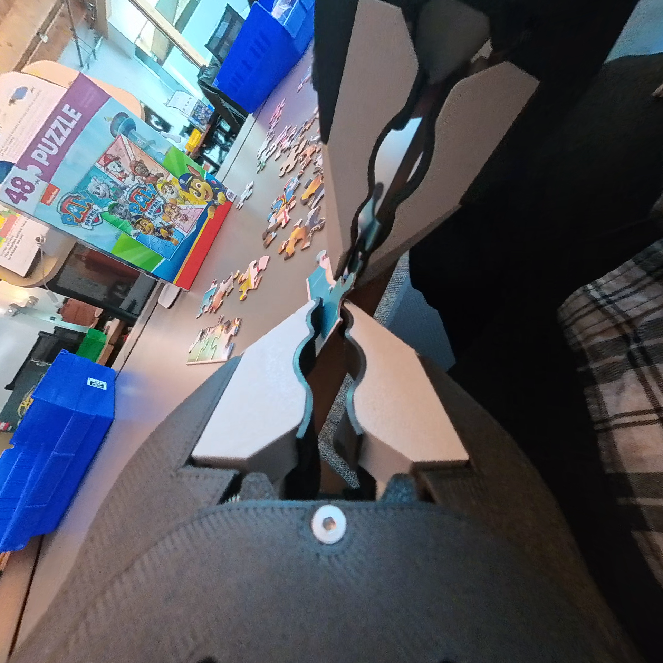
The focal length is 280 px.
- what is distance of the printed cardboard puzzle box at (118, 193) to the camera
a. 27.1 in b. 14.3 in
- b
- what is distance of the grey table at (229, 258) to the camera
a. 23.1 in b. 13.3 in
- b
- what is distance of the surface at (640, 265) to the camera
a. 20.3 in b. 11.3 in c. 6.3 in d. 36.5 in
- c
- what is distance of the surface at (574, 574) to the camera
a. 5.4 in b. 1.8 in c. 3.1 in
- b
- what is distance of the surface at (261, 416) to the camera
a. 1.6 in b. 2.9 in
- b
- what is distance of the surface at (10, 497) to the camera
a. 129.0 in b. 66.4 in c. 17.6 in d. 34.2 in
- c
